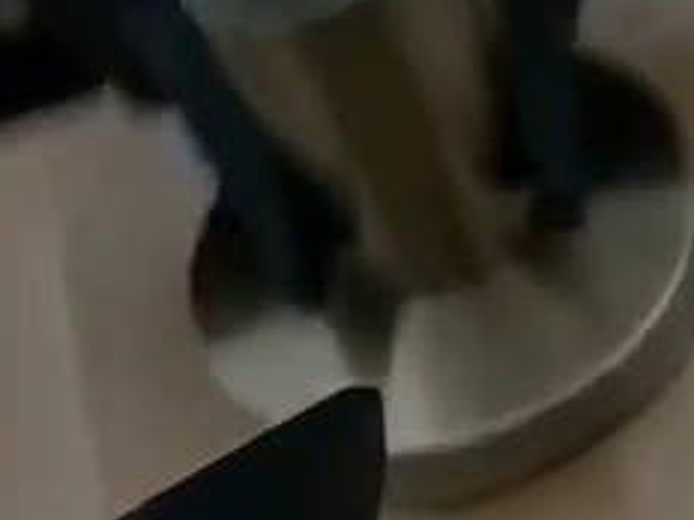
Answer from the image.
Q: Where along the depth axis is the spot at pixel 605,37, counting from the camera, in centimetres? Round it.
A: About 22 centimetres from the camera.
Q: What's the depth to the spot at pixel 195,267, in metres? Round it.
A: 0.21 metres from the camera.
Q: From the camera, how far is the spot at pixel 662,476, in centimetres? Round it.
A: The spot at pixel 662,476 sits about 15 centimetres away.
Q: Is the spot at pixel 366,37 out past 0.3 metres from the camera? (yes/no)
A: No.
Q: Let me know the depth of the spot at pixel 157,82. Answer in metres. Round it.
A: Roughly 0.19 metres from the viewpoint.
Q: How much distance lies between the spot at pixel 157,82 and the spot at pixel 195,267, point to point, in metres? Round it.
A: I'd say 0.04 metres.
